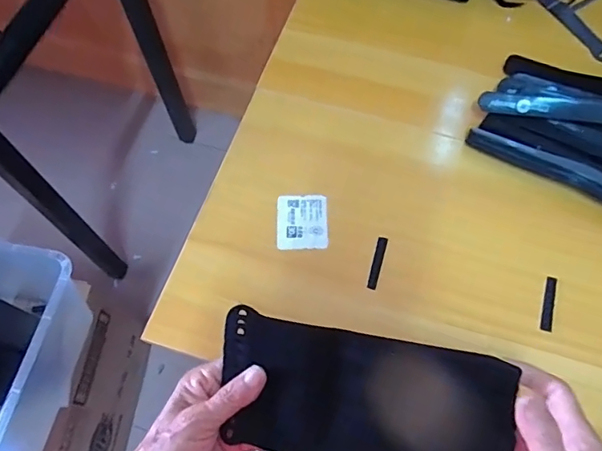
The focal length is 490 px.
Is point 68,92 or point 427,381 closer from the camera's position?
point 427,381

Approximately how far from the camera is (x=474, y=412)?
1.033ft

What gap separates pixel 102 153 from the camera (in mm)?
1124

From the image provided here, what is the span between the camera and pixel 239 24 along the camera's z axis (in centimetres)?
97.8

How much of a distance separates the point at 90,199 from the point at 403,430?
90.8 centimetres

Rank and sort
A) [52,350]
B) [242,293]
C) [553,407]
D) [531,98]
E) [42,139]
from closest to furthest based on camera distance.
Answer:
[553,407]
[242,293]
[531,98]
[52,350]
[42,139]

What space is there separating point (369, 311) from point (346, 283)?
34 mm

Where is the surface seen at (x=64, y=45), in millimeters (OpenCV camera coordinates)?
(-505, -385, 1087)

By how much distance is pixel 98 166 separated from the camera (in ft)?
3.660

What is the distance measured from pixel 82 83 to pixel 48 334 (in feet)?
2.223

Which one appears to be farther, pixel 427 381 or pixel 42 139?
pixel 42 139

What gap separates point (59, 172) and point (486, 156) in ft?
2.657

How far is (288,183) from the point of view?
520mm

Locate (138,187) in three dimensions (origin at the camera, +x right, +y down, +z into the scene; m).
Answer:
(-0.380, -0.089, 1.168)

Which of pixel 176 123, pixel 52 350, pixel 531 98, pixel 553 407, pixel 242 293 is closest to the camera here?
pixel 553 407

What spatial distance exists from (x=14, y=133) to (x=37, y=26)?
0.286 metres

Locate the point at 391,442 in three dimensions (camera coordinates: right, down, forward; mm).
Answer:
(60, 143, 316)

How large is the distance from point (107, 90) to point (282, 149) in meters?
0.740

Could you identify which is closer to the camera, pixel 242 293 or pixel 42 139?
pixel 242 293

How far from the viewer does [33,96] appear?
2.989 ft

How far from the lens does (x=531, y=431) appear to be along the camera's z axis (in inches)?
10.16

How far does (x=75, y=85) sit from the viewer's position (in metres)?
1.020

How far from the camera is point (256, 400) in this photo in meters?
0.322
